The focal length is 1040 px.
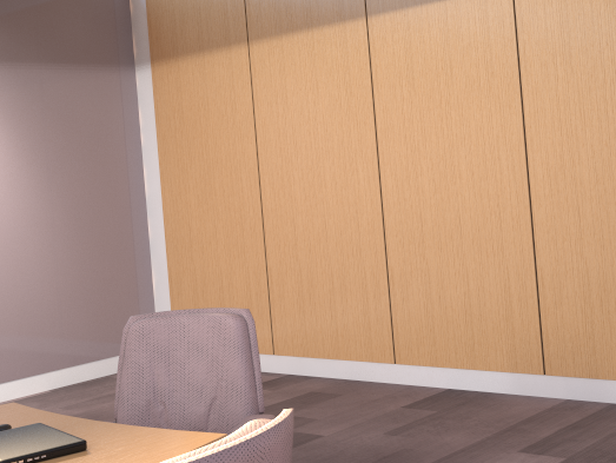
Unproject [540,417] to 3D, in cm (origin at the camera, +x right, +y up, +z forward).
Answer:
(124, -99, 562)

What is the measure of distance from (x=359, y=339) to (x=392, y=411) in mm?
969

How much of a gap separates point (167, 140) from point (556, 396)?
3.62 metres

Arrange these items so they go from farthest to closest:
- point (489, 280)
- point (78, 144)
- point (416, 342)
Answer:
point (78, 144) > point (416, 342) > point (489, 280)

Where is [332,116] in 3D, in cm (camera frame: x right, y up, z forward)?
(16, 77, 691)

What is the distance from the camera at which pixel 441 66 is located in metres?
6.30

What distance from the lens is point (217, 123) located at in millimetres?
7660

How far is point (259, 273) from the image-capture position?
7.52 metres

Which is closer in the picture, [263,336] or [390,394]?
[390,394]

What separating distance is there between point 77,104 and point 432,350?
3.28m

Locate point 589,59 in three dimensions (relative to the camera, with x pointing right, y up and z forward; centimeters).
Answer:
(154, 94, 564)

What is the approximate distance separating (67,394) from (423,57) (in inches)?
134

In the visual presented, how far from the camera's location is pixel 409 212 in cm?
657

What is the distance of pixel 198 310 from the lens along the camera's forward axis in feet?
12.5

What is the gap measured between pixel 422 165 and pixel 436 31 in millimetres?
833

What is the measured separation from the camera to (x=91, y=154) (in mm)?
7921

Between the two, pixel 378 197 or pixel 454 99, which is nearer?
pixel 454 99

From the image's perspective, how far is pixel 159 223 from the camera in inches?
323

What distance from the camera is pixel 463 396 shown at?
6.27m

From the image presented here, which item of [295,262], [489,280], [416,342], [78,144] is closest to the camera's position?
[489,280]

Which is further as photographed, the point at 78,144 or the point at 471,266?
the point at 78,144

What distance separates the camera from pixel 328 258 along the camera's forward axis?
7.07m

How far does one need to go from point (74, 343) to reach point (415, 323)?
2.66 meters
